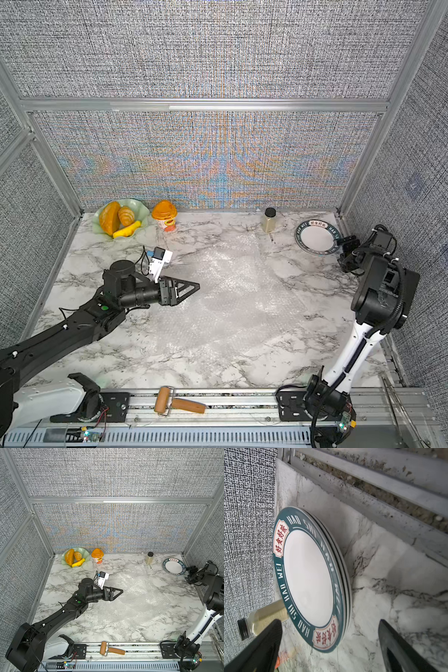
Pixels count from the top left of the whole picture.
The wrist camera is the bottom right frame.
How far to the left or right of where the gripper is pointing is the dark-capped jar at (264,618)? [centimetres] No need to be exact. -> Left: 15 cm
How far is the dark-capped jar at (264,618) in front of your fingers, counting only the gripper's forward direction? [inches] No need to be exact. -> About 5 in
